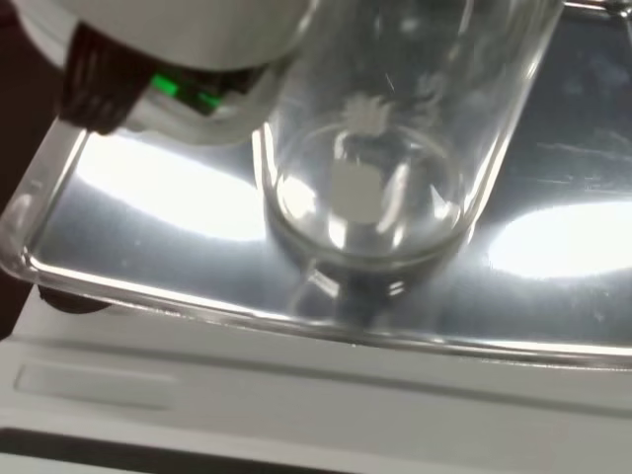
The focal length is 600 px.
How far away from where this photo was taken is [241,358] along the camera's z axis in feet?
0.51

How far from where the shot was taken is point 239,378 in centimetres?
15.3

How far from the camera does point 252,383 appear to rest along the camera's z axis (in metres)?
0.15

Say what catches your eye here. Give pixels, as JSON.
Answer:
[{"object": "beaker", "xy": [374, 169]}, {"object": "balance pan", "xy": [148, 206]}]
